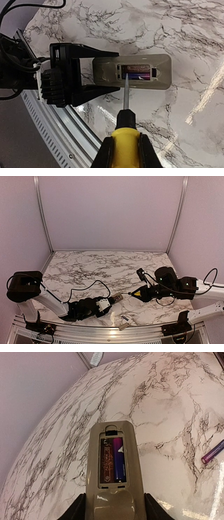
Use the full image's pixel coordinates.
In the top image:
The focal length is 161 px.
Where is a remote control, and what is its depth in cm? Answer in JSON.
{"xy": [162, 72], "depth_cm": 20.5}
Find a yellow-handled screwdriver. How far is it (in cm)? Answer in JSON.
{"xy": [126, 135], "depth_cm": 8.6}
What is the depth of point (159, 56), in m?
0.21
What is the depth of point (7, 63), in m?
0.19
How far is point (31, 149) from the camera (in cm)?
35.8
